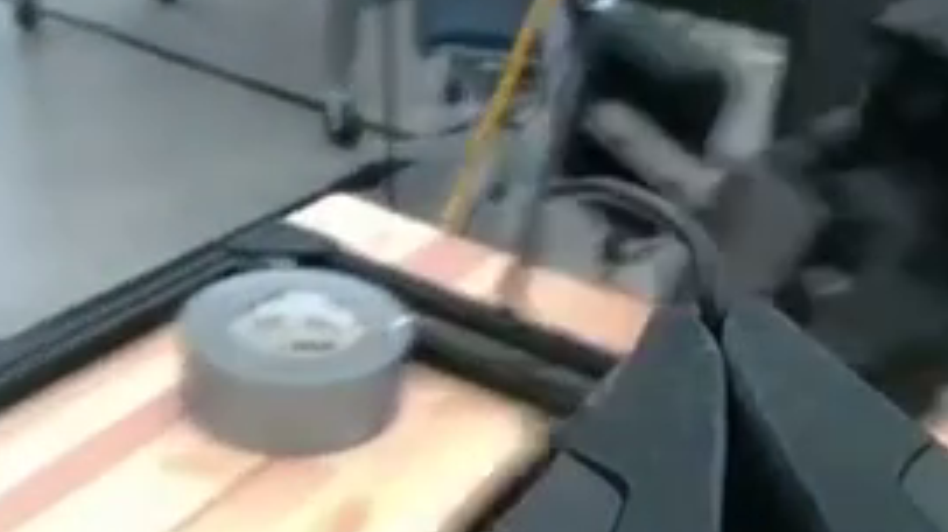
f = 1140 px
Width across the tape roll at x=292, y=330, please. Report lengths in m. 0.126
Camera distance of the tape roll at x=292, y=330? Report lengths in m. 0.720
